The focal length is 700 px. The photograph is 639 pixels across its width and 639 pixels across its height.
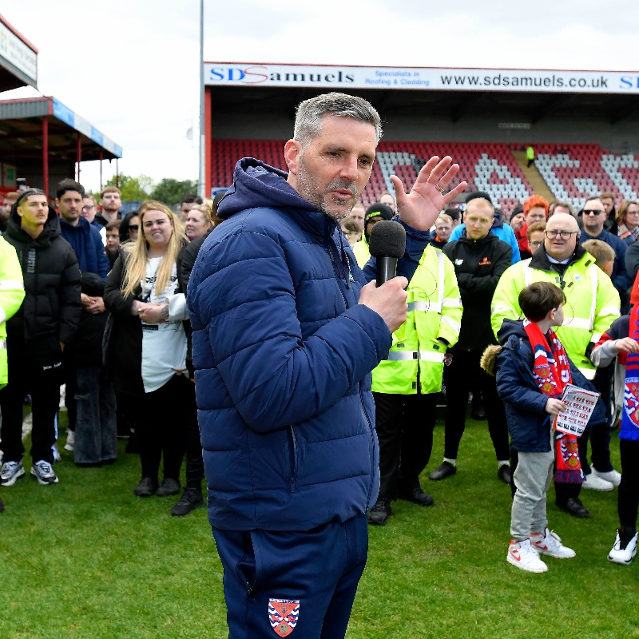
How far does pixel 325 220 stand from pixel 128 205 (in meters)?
38.8

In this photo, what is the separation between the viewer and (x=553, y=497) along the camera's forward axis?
505cm

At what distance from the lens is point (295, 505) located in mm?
1589

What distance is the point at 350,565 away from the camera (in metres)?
1.73

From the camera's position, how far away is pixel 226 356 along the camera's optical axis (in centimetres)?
151

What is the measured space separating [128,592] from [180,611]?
0.36m

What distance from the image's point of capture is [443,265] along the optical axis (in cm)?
473

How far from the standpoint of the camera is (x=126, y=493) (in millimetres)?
4996

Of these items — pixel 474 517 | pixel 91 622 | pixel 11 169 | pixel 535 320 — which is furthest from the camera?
pixel 11 169

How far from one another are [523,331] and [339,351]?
2630mm

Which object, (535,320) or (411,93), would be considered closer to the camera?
(535,320)

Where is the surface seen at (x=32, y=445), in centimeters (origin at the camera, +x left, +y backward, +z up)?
(215, -521, -94)

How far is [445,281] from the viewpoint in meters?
4.73

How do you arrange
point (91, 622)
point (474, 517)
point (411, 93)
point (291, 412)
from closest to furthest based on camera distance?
point (291, 412), point (91, 622), point (474, 517), point (411, 93)

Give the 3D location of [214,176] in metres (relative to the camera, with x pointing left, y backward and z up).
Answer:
(3.41, -22.61, 4.63)

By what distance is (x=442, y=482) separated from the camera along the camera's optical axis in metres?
5.32

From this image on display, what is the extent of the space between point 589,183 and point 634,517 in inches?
887

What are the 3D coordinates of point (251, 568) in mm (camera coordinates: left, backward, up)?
(160, -1633, -583)

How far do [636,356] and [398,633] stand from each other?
76.2 inches

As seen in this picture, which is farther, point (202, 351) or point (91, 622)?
point (91, 622)

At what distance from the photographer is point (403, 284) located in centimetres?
170

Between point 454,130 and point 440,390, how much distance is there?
22.8 m

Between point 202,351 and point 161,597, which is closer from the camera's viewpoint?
point 202,351
